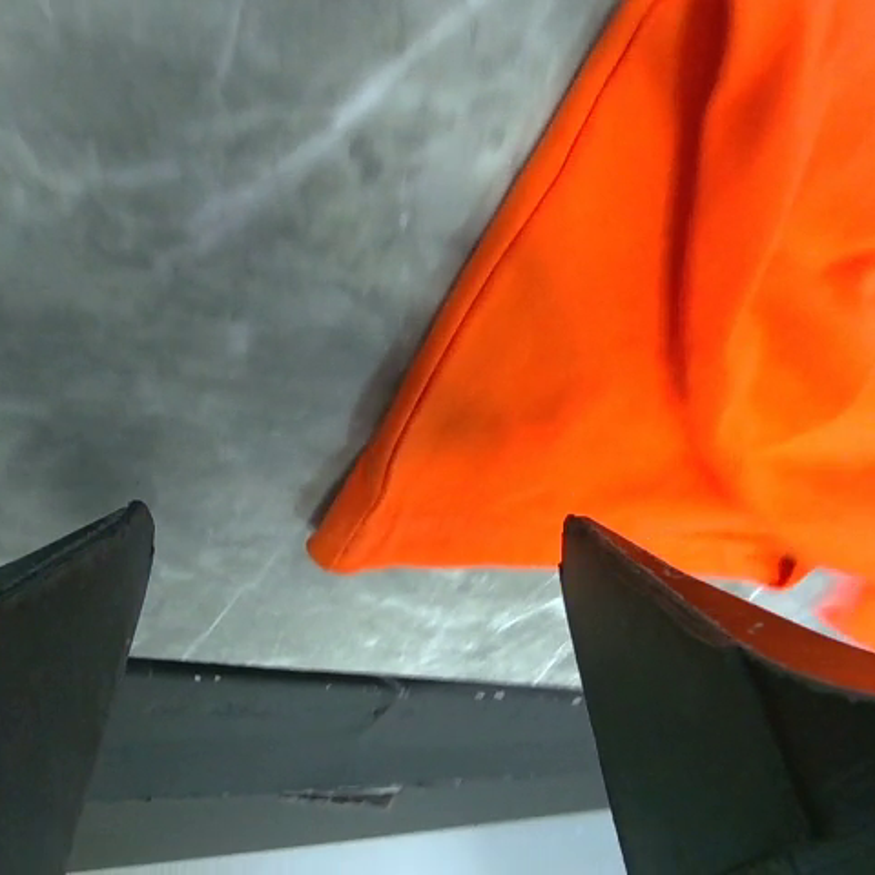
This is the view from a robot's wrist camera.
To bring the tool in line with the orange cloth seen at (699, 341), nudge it right.
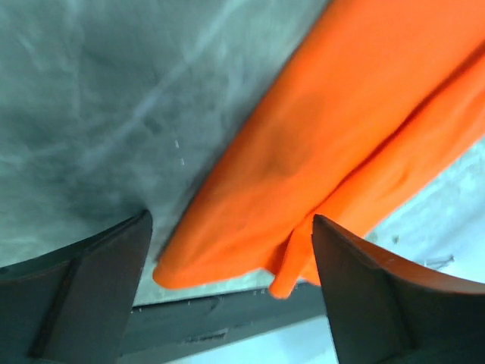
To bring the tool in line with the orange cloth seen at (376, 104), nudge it right.
